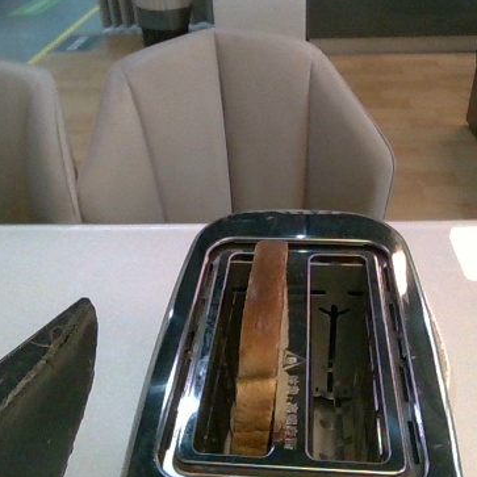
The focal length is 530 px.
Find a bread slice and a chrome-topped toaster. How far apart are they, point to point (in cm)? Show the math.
Bread slice: pixel (262, 342), depth ~ 24.4 cm
Chrome-topped toaster: pixel (426, 409), depth ~ 24.9 cm
Gap in the image plane ~ 8.5 cm
Depth gap = 24.9 - 24.4 = 0.5 cm
Straight-line distance = sqrt(gap in the image plane**2 + depth gap**2) = sqrt(8.5**2 + 0.5**2) = 8.5 cm
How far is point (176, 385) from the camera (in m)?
0.268
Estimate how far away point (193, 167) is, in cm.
87.6
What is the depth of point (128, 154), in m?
0.805
